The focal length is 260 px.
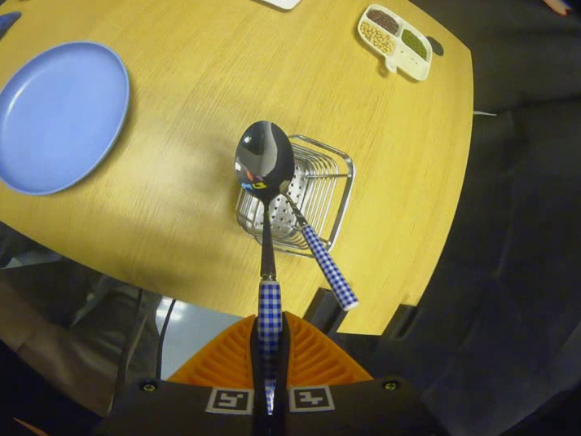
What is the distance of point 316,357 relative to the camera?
0.315 feet

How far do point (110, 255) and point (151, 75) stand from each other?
0.809 ft

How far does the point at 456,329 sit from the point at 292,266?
399 mm

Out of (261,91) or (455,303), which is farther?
(455,303)

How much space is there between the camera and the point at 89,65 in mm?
188

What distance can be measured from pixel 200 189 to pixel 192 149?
0.052 meters

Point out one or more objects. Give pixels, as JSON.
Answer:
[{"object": "wire cutlery holder", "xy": [327, 190]}, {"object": "spoon", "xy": [266, 178]}, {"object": "fork", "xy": [324, 261]}, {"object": "blue plate", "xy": [58, 116]}]

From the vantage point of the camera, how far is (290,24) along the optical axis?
0.273m

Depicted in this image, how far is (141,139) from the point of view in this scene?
243mm

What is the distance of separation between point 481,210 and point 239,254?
1.591 ft

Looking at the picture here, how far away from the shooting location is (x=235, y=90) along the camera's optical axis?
0.271m

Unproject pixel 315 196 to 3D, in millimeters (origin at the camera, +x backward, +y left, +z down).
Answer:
(-324, -31, -30)

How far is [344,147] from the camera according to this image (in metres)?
0.328

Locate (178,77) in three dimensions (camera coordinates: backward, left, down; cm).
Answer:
(-24.3, 12.9, -18.7)

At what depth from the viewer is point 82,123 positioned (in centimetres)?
20.7

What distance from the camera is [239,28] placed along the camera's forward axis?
0.253m

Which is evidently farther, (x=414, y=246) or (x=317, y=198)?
(x=414, y=246)
